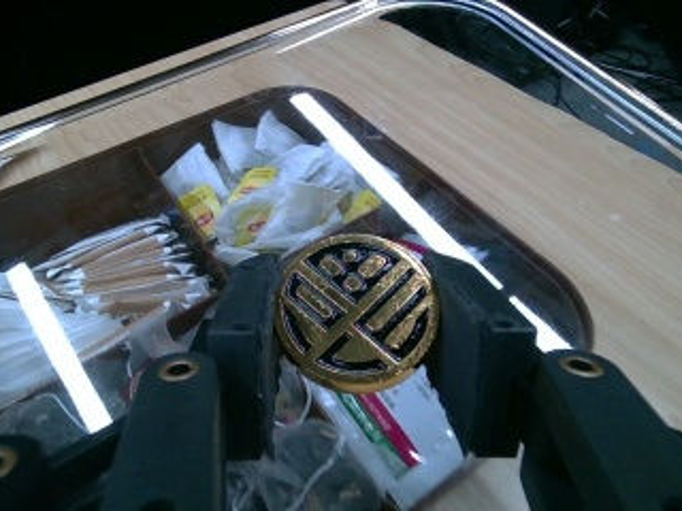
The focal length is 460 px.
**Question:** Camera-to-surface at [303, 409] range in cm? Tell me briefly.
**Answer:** 18.4 cm.

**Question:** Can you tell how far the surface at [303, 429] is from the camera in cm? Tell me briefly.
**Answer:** Its depth is about 17.8 cm.

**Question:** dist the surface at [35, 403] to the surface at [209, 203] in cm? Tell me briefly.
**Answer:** My estimate is 14.0 cm.

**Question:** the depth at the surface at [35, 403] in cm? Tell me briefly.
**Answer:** Somewhere near 18.0 cm.

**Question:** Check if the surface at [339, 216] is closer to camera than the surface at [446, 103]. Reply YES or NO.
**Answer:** YES

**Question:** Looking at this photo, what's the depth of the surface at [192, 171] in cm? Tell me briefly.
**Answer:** About 28.6 cm.

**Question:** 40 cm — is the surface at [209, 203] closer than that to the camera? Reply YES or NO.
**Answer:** YES

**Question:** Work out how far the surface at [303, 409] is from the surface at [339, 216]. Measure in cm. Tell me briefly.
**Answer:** Straight line: 11.1 cm.

